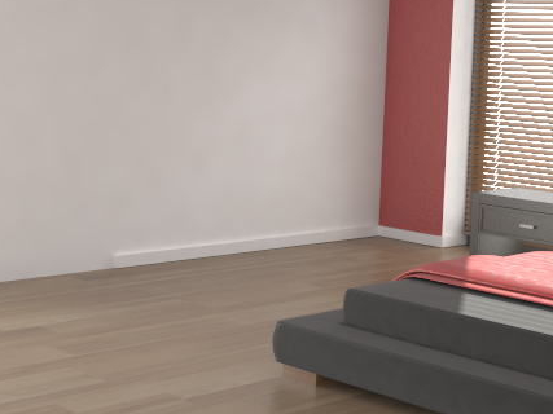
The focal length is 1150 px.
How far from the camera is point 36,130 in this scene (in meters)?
5.35

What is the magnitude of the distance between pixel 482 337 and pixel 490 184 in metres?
3.21

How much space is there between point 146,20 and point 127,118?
49 centimetres

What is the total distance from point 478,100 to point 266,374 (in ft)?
10.4

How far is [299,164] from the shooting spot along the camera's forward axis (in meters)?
6.49

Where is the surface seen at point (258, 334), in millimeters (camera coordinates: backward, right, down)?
(-4496, -65, 486)

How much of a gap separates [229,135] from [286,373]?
241 centimetres

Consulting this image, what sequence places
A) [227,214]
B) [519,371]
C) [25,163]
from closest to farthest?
[519,371] → [25,163] → [227,214]

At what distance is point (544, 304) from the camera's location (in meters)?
3.70

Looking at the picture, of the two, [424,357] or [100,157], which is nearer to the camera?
[424,357]

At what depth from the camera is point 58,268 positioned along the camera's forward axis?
5.53 metres

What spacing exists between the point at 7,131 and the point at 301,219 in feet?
6.27

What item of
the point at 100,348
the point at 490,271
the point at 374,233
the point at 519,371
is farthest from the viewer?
the point at 374,233

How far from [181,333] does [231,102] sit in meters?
1.91

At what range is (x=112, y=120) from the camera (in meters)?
5.61

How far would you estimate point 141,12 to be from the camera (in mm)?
5640

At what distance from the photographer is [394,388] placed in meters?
3.53

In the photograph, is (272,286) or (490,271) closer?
(490,271)

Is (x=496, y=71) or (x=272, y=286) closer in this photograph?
(x=272, y=286)

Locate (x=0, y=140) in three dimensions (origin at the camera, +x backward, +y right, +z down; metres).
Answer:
(-5.23, -1.22, -0.30)

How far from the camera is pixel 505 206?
5.62 metres

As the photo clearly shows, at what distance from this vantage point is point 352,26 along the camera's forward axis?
6.64m

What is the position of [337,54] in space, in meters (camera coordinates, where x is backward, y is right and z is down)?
(-6.58, 0.35, -0.88)
